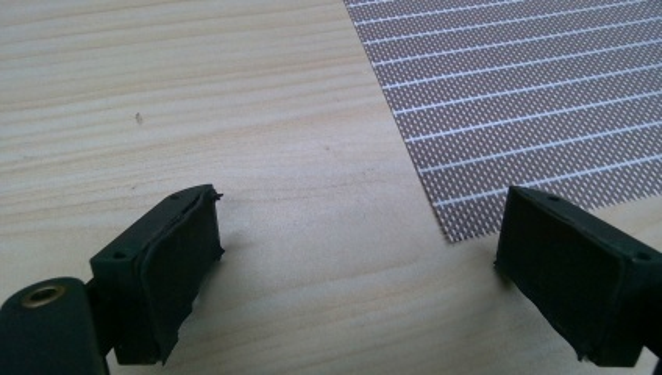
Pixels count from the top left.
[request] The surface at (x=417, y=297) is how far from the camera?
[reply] 9 centimeters
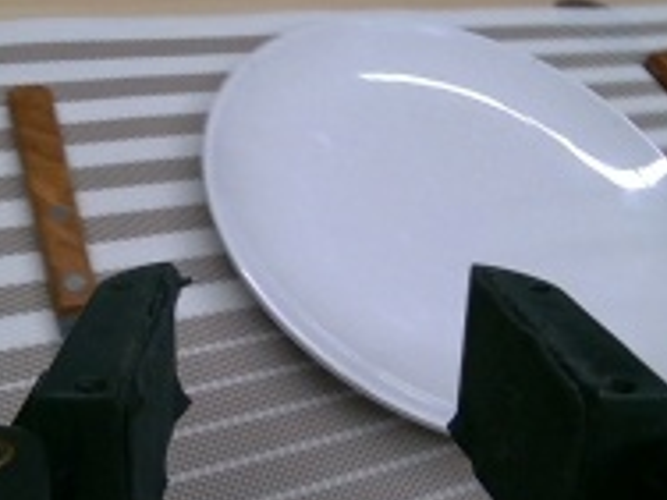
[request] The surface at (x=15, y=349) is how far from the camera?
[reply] 22 centimeters
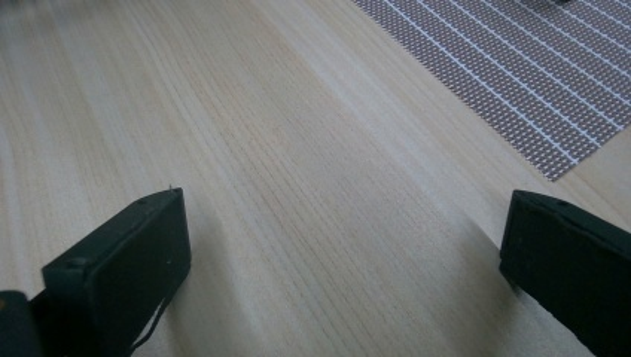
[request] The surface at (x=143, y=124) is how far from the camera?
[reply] 12 centimeters
